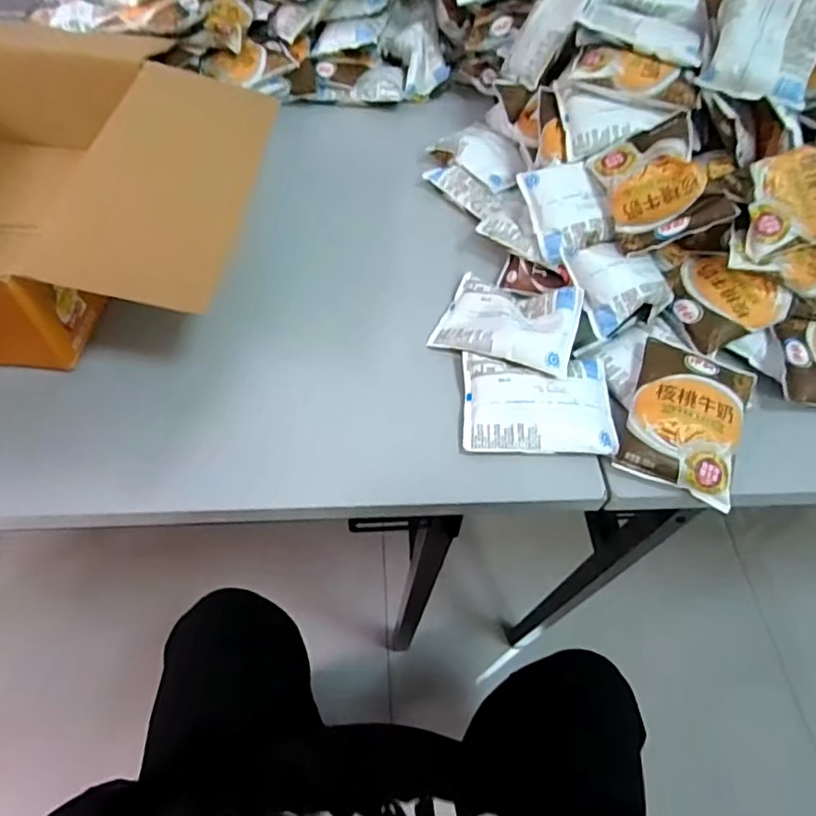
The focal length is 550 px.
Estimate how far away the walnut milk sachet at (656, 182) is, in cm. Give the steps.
Endpoints: (608, 221), (733, 159)
Actual size ≈ 12.9 cm
Apparent size = √((733 − 608)² + (221 − 159)²) = 140 px
Distance = focal length × actual size / apparent size = 550 × 12.9 / 140 = 50.7 cm
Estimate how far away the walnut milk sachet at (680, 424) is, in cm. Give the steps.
Endpoints: (606, 380), (741, 432)
Actual size ≈ 12.4 cm
Apparent size = √((741 − 606)² + (432 − 380)²) = 145 px
Distance = focal length × actual size / apparent size = 550 × 12.4 / 145 = 47.0 cm
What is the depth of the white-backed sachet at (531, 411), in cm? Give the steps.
Endpoints: (462, 406), (611, 409)
Actual size ≈ 12.9 cm
Apparent size = √((611 − 462)² + (409 − 406)²) = 149 px
Distance = focal length × actual size / apparent size = 550 × 12.9 / 149 = 47.6 cm
